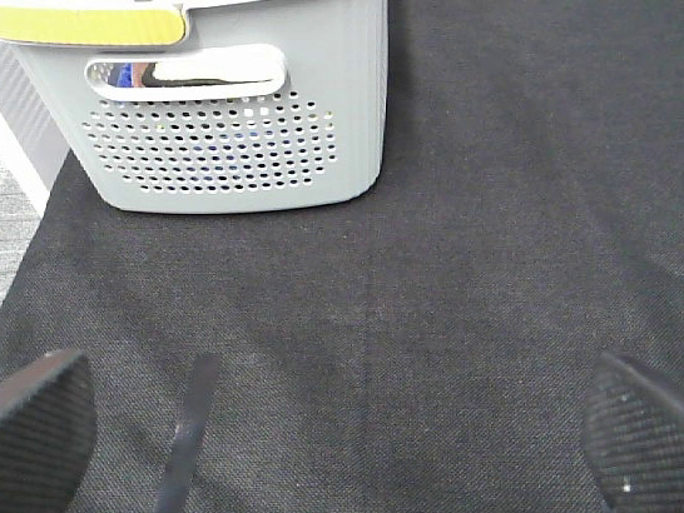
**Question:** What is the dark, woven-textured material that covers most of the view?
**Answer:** It is a dark cloth covering the surface.

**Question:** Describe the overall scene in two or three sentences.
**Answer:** A light grey plastic basket with small holes in its side stands on a dark cloth surface near the top left. Most of the cloth is empty, and dark gripper parts show along the bottom of the view. A pale patch of floor is visible at the left edge.

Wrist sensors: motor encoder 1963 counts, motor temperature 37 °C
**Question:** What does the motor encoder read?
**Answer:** The motor encoder reads 1963 counts.

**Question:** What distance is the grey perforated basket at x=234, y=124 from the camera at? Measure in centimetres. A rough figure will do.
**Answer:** 40

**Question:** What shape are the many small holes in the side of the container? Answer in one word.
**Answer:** Round

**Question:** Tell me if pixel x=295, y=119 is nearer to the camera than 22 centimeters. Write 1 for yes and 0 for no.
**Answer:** 0

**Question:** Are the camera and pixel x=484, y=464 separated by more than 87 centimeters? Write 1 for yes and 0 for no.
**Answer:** 0

